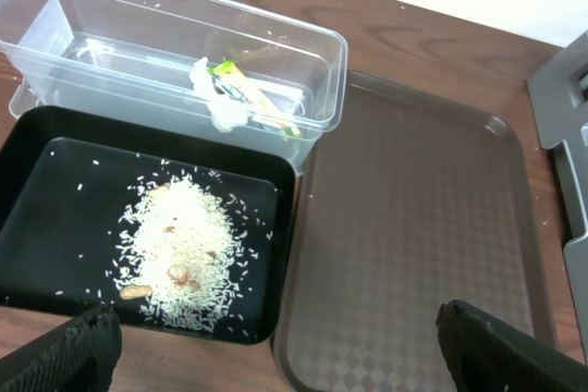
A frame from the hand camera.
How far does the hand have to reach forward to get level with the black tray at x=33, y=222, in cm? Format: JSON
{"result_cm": 21.4}
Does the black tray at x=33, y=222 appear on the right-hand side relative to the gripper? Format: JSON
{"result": false}
